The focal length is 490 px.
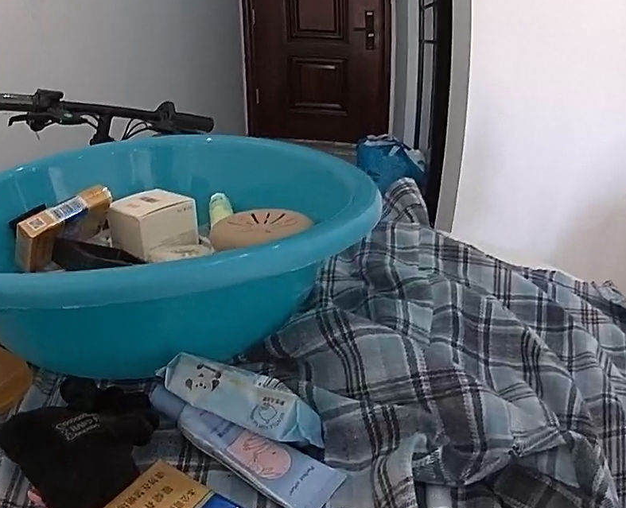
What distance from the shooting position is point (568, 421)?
0.844 feet

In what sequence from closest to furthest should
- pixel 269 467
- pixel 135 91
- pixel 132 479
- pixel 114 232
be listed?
pixel 132 479 → pixel 269 467 → pixel 114 232 → pixel 135 91

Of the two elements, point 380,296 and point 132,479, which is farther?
point 380,296

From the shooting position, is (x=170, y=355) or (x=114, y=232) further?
(x=114, y=232)

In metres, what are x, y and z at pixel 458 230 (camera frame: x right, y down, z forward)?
(0.499, -0.096, 1.633)

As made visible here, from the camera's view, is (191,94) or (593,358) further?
(191,94)

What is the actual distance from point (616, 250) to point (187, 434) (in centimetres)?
179.3

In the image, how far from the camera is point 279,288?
0.870ft

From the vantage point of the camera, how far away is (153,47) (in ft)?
6.98

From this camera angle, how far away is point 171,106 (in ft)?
3.16

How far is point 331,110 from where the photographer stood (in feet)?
13.58

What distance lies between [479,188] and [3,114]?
1.44m

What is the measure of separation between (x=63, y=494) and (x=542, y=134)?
1629 millimetres

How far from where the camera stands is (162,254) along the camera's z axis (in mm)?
384

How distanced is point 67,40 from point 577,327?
64.55 inches

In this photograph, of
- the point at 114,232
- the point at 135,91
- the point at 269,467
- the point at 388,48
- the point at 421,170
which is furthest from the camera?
the point at 388,48

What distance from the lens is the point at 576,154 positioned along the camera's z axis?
1456 mm

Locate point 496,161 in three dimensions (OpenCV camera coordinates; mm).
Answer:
(606, -322, 1514)

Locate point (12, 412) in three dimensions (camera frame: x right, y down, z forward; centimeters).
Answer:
(-17.9, 9.0, 24.2)

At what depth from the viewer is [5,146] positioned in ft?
3.75

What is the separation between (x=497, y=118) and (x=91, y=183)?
1341 mm

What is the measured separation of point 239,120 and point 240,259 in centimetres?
391.2

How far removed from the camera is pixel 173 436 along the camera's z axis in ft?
0.79
